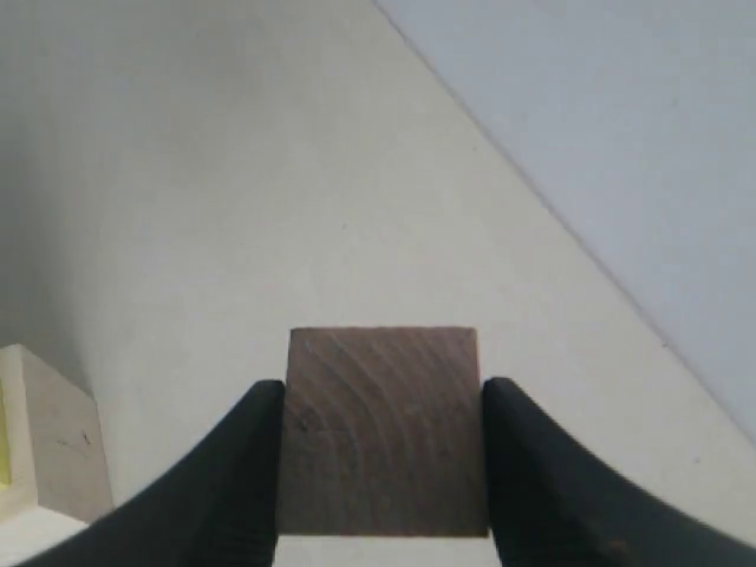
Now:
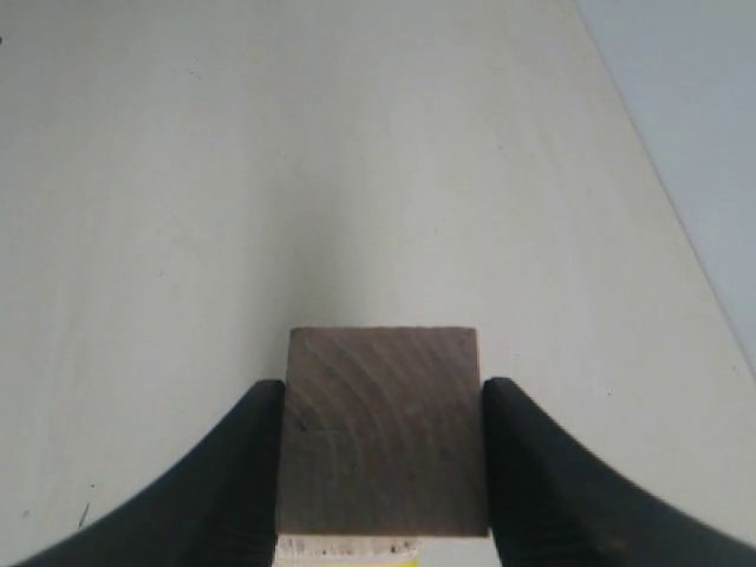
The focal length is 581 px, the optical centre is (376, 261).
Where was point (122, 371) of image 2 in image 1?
out of view
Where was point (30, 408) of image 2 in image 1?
out of view
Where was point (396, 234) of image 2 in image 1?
[93, 165]
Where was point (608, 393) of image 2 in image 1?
[350, 227]
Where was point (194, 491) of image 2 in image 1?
on the gripper
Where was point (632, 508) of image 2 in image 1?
on the gripper
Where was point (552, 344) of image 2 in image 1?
[281, 204]
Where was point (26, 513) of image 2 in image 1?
out of view
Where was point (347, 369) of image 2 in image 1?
moved
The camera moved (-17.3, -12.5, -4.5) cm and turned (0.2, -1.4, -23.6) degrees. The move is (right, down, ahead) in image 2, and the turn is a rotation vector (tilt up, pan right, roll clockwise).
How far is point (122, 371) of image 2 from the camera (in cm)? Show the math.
In image 1: out of view, so can't triangulate
Depth ≈ 39.9 cm
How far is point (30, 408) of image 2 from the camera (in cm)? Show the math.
In image 1: out of view, so can't triangulate
Depth ≈ 37.9 cm
